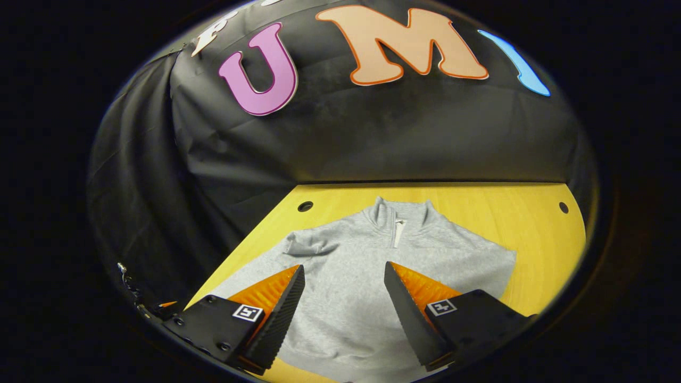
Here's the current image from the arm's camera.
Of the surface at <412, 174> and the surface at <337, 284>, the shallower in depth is the surface at <337, 284>.
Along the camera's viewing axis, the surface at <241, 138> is 19.5in out.
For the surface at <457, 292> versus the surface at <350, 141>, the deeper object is the surface at <350, 141>.
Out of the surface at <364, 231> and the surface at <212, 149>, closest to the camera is the surface at <364, 231>.
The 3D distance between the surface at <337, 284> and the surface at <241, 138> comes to 22.8in.
